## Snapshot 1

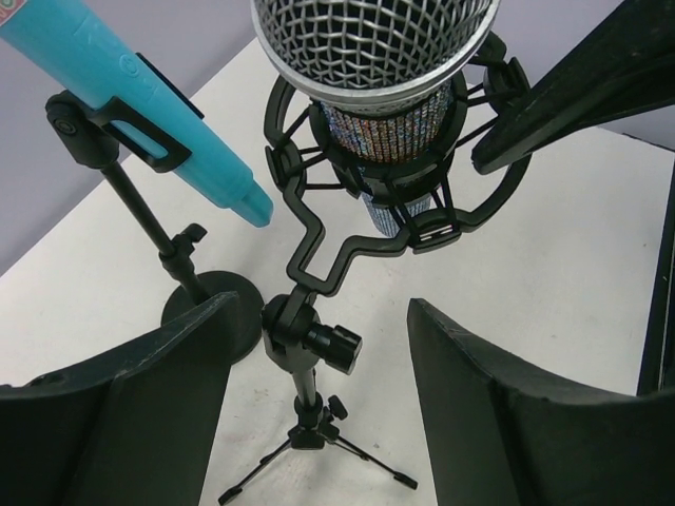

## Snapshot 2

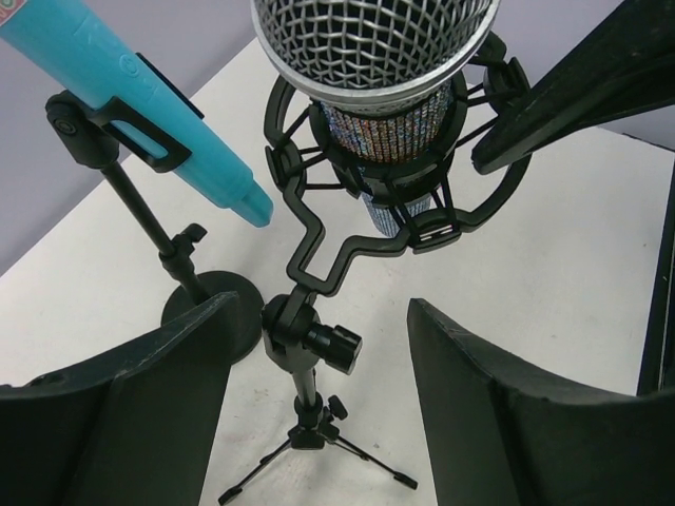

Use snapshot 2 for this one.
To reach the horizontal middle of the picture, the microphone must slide right.
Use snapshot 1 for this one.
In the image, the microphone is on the left.
